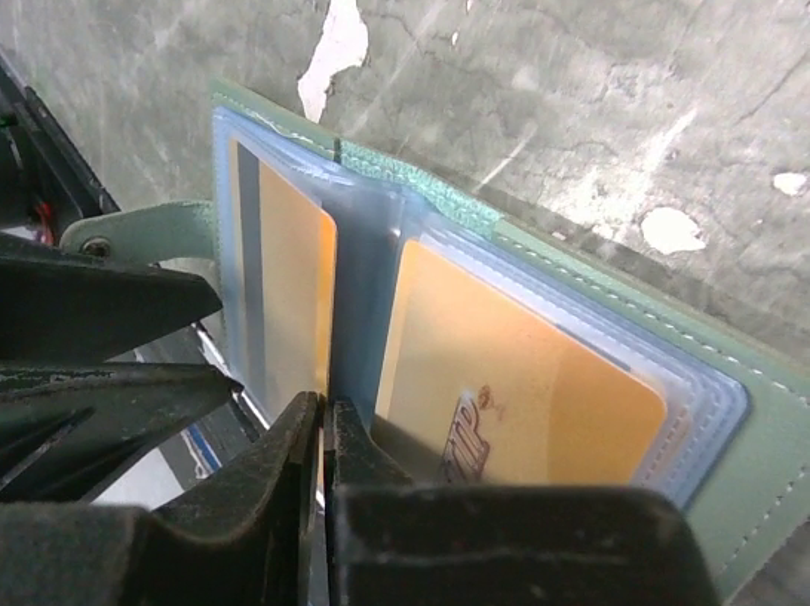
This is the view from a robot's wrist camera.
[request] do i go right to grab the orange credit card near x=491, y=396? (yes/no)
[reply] Yes
